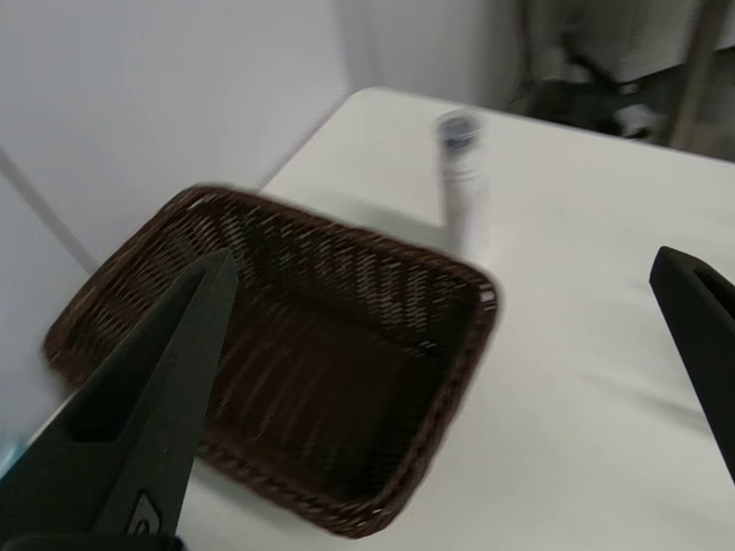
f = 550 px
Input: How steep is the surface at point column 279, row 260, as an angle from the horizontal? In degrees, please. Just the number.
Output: 78
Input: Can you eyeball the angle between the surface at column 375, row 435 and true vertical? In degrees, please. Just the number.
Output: 89
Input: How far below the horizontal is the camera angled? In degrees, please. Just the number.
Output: 48
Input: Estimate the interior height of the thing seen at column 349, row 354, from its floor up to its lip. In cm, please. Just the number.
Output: 9.7
